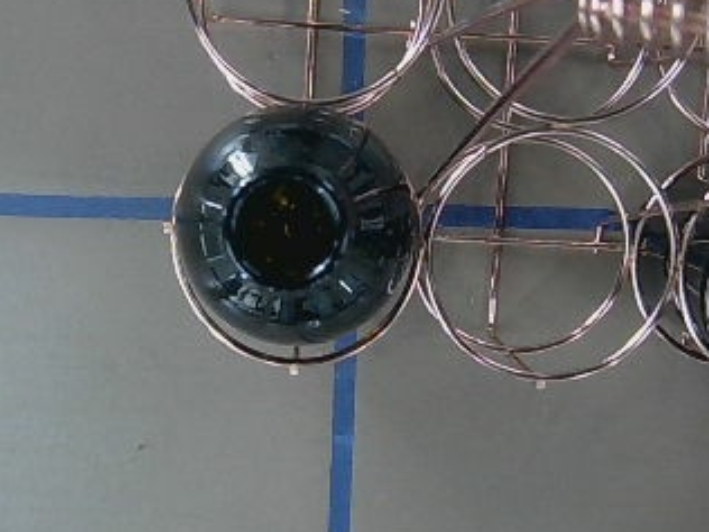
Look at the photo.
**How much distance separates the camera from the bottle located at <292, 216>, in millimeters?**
209

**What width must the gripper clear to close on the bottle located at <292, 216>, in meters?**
0.073

